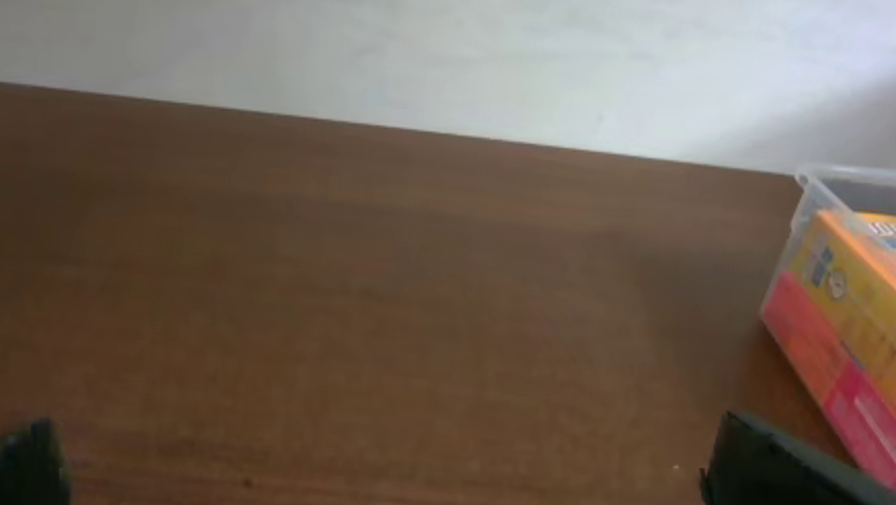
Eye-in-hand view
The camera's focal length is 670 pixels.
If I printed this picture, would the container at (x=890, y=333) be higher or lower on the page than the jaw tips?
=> In the picture, the container at (x=890, y=333) appears higher than the jaw tips.
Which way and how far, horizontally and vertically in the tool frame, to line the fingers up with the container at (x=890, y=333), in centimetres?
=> The gripper should go 23.4 centimetres right and 11.4 centimetres down.
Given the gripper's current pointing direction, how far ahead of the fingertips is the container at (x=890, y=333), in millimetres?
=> 183 millimetres along the approach axis.
